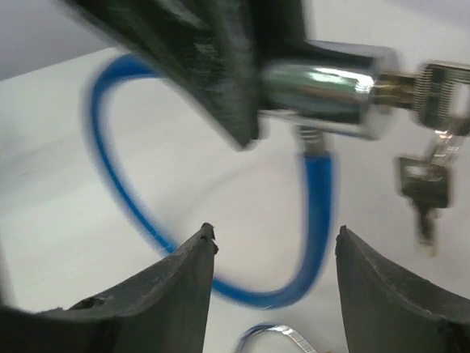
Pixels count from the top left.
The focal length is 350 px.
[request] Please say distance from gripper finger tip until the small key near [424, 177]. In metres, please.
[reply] 0.068
